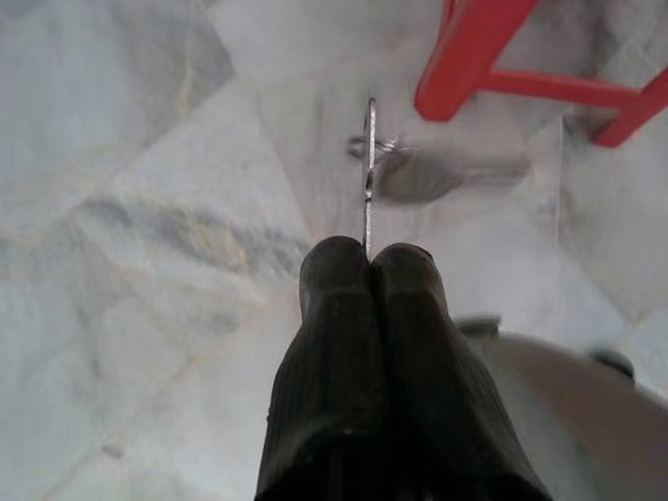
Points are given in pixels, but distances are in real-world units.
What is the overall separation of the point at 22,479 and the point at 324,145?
67.4cm

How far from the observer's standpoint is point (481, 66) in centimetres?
50.4

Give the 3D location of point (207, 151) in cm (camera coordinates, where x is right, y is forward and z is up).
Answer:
(-20.5, 66.4, 15.2)

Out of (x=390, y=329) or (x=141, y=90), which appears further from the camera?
(x=141, y=90)

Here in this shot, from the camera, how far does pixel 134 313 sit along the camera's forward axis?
2.117ft

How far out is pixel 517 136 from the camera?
0.656 m

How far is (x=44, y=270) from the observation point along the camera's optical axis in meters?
0.663

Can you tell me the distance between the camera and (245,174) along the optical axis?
0.658m

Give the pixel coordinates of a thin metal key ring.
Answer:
[367,177]

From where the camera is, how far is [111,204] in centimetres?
66.5

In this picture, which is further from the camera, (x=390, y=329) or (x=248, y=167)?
(x=248, y=167)

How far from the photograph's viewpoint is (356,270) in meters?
0.084

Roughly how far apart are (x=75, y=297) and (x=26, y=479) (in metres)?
0.273

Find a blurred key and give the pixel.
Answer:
[438, 175]

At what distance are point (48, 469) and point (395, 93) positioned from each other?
77.3cm

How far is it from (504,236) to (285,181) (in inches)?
13.61

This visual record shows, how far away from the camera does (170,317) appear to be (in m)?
0.641

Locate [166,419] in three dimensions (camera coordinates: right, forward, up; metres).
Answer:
(-0.254, 0.623, -0.252)
